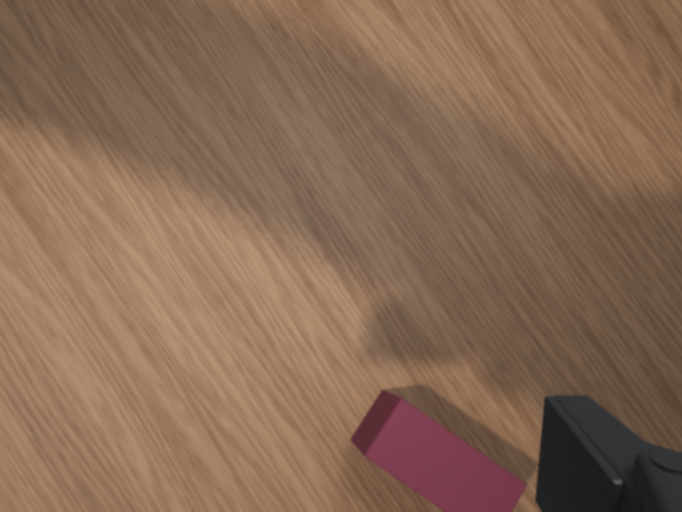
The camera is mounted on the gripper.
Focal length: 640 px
Comparing the block near column 434, row 459 with pixel column 17, row 13, the object at greater depth is pixel column 17, row 13.
Depth comparison of pixel column 472, row 477 and pixel column 450, row 219: the farther is pixel column 450, row 219.
From the viewpoint of this photo, pixel column 601, row 140 is 48 centimeters away.
